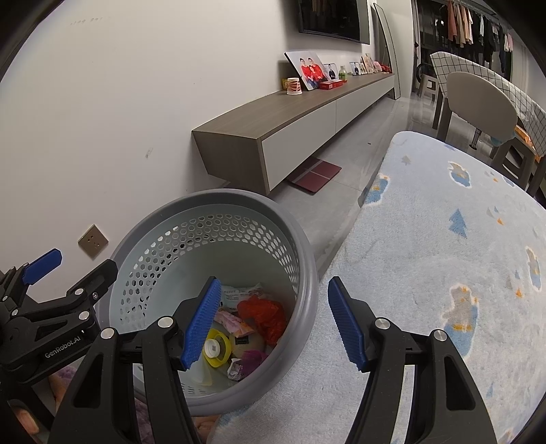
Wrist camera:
Who's closer to the camera, the surface at (x=147, y=299) or the surface at (x=378, y=281)?
The surface at (x=378, y=281).
camera to the surface at (x=233, y=250) longer than camera to the surface at (x=389, y=372)? Reply YES or NO.
YES.
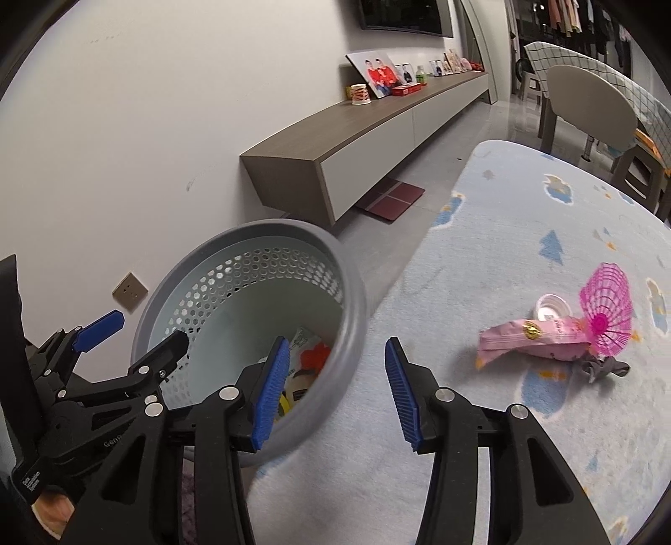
Who's closer to the camera, the surface at (x=135, y=349) or the surface at (x=355, y=458)?
The surface at (x=355, y=458).
camera to the surface at (x=415, y=500) longer than camera to the surface at (x=399, y=141)? Reply YES or NO.
NO.
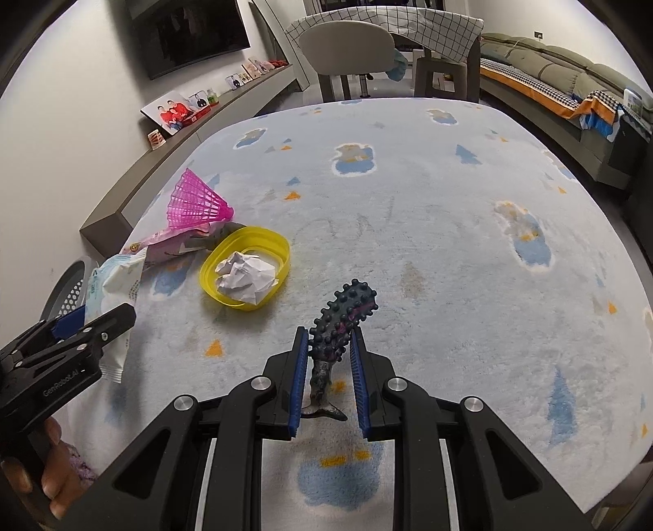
Who's closer to the camera, the surface at (x=176, y=177) or the surface at (x=409, y=320)?
The surface at (x=409, y=320).
camera to the surface at (x=365, y=161) longer than camera to the surface at (x=308, y=470)? Reply YES or NO.
YES.
